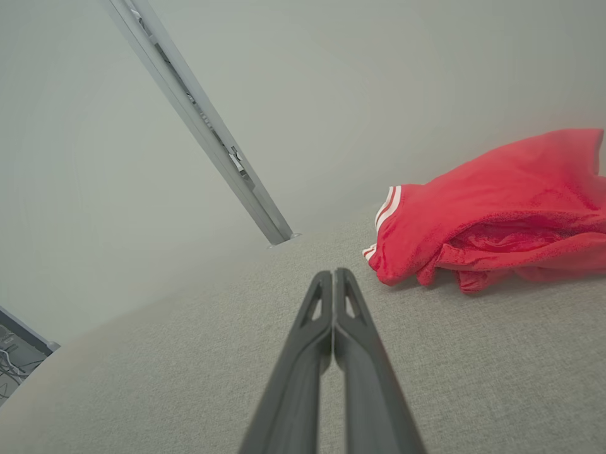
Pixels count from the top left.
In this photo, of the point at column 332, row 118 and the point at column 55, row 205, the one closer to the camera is the point at column 332, row 118.
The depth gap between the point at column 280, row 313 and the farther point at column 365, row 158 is 37.5 cm.
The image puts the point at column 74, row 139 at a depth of 76.6 cm.
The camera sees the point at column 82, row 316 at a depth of 106.8 cm.
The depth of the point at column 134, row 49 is 66.2 cm.
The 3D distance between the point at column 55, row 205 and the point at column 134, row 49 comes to 47.4 cm.
